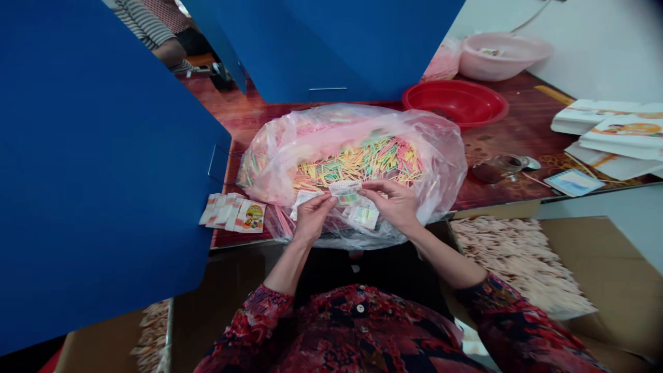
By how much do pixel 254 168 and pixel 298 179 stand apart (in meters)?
0.123

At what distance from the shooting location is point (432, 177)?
45.4 cm

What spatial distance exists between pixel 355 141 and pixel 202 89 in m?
0.861

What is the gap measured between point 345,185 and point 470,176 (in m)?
0.438

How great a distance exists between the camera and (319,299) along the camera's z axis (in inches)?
13.11

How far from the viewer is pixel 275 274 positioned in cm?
28.1

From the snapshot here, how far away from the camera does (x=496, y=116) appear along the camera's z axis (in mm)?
504

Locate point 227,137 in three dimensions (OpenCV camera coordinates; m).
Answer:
(-0.348, -0.229, 0.568)

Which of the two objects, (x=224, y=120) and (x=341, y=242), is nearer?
(x=341, y=242)

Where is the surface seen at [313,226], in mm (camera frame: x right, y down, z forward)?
(-25, 101, 302)

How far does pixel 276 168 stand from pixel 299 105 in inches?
20.29

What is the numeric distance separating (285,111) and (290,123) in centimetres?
27.3

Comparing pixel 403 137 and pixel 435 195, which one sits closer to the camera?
pixel 435 195

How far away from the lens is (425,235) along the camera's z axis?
26.3 cm

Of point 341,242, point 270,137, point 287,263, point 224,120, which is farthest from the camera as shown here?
point 224,120

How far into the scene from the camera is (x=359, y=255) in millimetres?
550

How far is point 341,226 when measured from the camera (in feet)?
1.306

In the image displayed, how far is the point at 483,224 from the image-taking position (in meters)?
0.540

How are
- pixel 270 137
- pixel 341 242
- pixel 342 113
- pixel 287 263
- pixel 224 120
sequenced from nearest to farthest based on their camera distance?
pixel 287 263 < pixel 341 242 < pixel 270 137 < pixel 342 113 < pixel 224 120

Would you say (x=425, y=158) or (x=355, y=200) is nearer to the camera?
(x=355, y=200)

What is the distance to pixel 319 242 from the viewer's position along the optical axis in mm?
415

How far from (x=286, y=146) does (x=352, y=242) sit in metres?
0.343

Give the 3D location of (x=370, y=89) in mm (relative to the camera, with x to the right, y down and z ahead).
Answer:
(164, -475, 597)
